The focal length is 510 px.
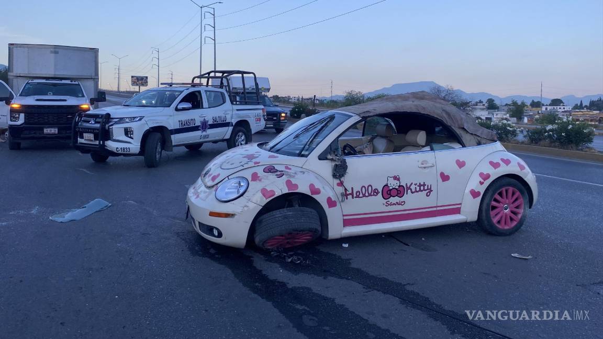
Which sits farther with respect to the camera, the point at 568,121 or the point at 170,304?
the point at 568,121

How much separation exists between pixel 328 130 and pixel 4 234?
3.94 metres

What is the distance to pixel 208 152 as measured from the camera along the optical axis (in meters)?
14.4

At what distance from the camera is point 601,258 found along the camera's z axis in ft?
18.4

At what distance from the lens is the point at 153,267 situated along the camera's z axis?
4969mm

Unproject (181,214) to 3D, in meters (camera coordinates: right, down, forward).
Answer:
(-1.64, 0.61, 6.98)

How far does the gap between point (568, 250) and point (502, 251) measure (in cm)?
80

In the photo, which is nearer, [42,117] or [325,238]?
[325,238]

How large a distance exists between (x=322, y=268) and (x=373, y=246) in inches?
37.0

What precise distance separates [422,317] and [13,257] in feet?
13.2

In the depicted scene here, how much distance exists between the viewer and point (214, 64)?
5094 centimetres

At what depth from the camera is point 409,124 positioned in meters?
6.56

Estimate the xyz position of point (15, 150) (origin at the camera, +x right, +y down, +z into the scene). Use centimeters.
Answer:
(-764, -50, 1362)

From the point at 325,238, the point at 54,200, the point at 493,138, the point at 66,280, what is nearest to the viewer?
the point at 66,280

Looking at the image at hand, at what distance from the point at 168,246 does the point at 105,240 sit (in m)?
0.77

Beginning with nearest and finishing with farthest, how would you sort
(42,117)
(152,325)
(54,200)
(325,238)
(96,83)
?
1. (152,325)
2. (325,238)
3. (54,200)
4. (42,117)
5. (96,83)

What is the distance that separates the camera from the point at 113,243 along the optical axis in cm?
568

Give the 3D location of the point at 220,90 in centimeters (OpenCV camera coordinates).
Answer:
(-214, -208, 1346)

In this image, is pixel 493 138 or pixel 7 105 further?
pixel 7 105

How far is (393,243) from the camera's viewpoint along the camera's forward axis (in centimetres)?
589

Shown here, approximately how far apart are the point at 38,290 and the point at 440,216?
13.8ft

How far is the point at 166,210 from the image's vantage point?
7219 mm

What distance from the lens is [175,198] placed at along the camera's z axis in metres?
8.05
